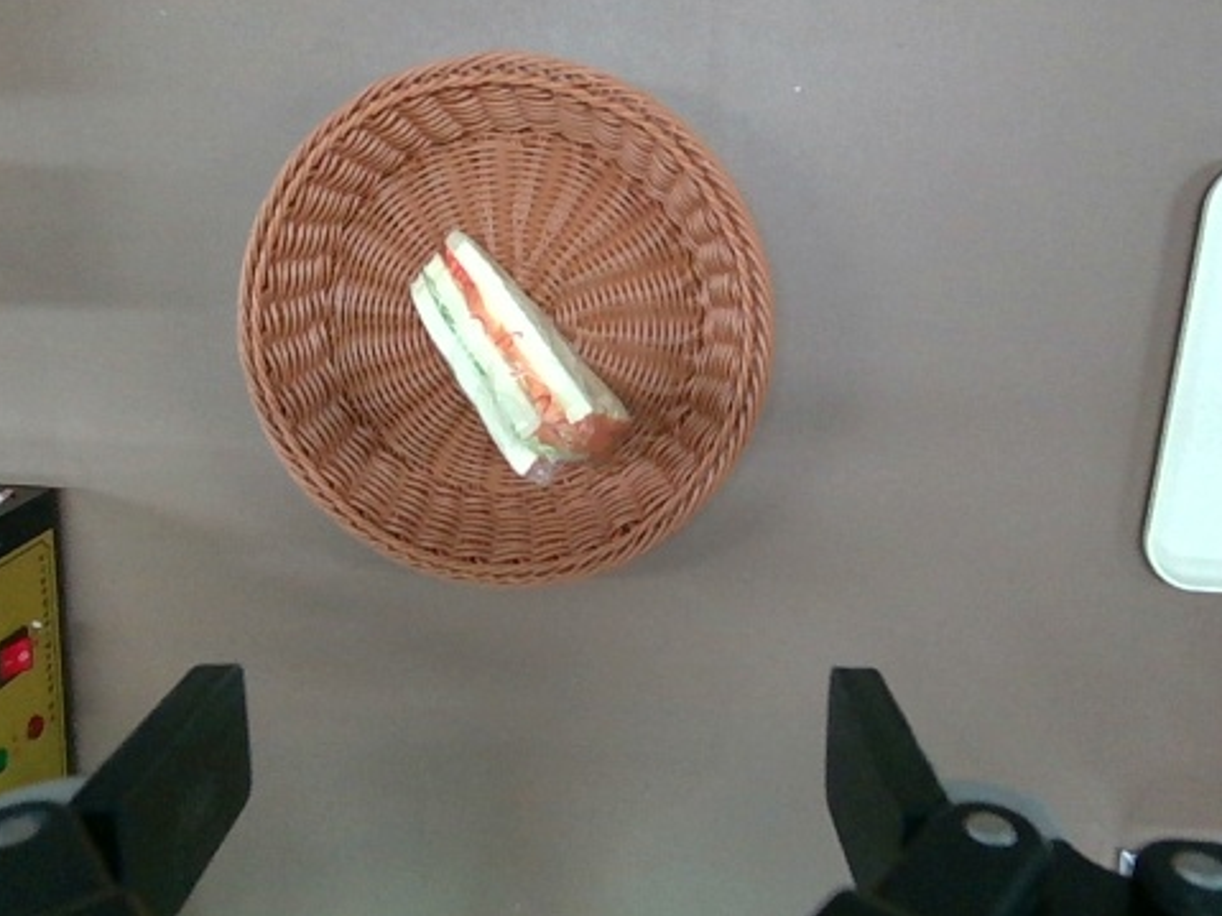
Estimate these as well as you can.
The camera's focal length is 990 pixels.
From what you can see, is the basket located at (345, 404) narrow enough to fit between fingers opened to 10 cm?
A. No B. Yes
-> A. No
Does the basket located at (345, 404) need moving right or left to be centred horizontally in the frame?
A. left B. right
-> B. right
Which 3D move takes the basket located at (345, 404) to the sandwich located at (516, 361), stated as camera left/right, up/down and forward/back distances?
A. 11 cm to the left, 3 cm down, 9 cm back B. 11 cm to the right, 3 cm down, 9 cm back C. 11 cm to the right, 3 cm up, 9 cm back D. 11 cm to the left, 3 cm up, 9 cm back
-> C. 11 cm to the right, 3 cm up, 9 cm back
